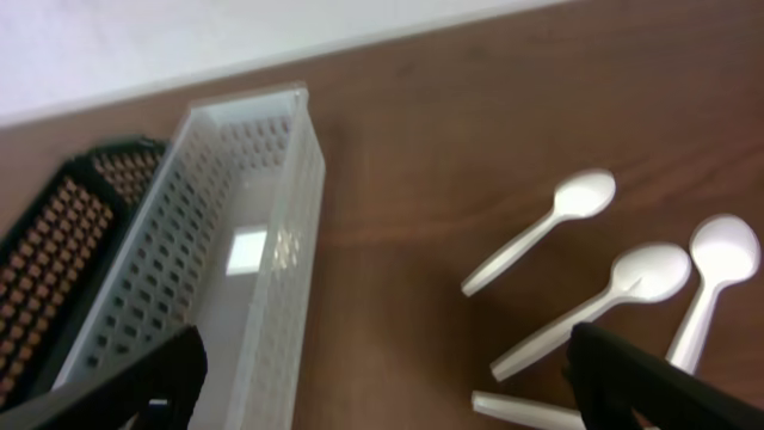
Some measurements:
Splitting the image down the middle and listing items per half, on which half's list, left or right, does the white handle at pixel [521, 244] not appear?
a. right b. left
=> b. left
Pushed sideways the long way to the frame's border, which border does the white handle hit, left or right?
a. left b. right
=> a. left
